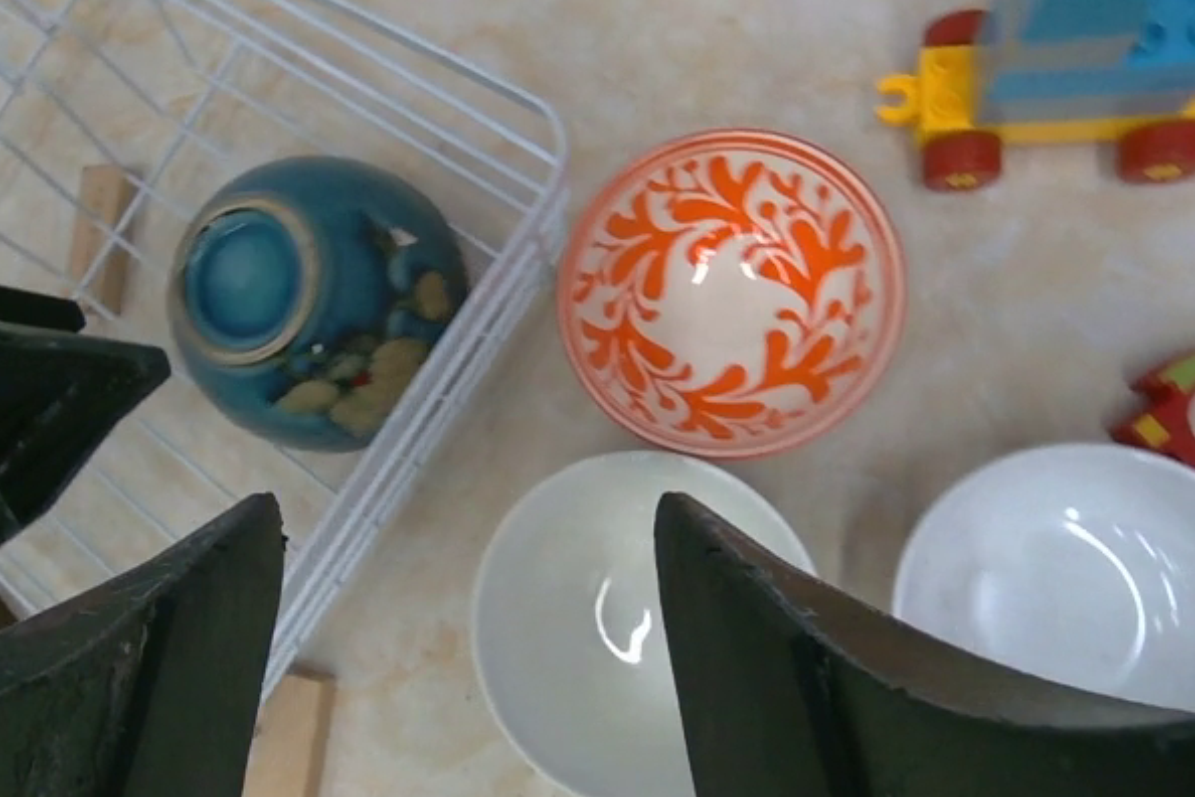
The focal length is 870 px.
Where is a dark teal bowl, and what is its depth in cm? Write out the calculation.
Position in the image: (316, 292)
Opposite edges: (228, 414), (387, 172)
Span in pixels = sqrt((387 - 228)^2 + (414 - 172)^2) = 290 px
True span: about 10.8 cm
Distance from the camera = focal length * true span / span in pixels = 870 * 10.8 / 290 = 32.4 cm
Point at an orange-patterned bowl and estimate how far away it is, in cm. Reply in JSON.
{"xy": [731, 288], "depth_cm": 33.9}
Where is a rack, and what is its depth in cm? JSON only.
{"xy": [37, 37], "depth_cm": 47.8}
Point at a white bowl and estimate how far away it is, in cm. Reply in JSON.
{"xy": [570, 647], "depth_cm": 33.4}
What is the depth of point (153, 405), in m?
0.42
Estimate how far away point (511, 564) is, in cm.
30.9
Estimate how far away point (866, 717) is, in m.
0.07
